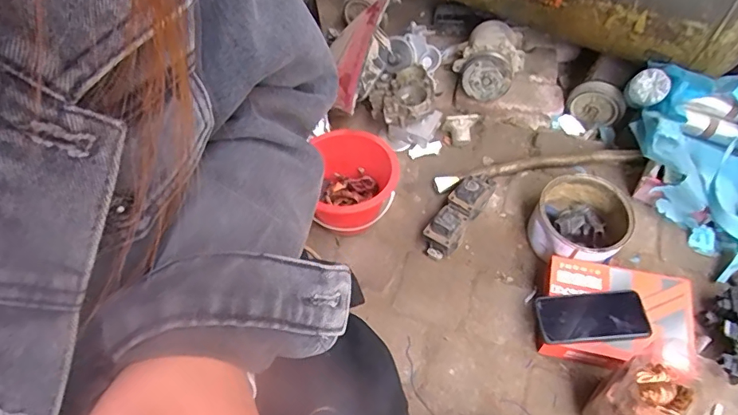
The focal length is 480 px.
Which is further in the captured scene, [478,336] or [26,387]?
[478,336]

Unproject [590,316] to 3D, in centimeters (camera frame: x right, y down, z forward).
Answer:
(33.5, 16.4, 72.8)

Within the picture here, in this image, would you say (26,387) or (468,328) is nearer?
(26,387)

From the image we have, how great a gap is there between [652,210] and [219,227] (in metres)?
0.865

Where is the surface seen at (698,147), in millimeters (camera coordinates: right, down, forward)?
(629, -115, 921)

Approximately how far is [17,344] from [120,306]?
1.60 inches

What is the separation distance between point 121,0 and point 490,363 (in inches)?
28.30

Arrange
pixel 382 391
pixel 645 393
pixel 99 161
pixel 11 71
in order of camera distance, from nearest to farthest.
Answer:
pixel 11 71 < pixel 99 161 < pixel 382 391 < pixel 645 393

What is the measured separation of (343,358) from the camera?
1.234ft

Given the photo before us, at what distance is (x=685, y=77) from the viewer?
849 mm

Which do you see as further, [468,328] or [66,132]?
[468,328]

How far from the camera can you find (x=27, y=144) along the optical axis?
15.9 cm

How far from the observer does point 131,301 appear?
0.216 m

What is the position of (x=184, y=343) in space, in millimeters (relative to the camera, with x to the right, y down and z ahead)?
(-80, 59, 210)

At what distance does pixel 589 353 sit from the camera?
0.724 meters

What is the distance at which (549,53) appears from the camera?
107.2cm

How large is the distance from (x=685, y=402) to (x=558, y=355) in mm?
174

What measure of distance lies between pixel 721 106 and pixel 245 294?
1018mm

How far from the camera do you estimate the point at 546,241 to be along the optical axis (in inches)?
32.10

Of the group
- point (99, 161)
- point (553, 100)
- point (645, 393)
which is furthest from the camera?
point (553, 100)

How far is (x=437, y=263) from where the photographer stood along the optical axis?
0.854m

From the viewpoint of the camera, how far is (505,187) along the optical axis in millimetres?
922

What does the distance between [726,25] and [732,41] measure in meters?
0.035
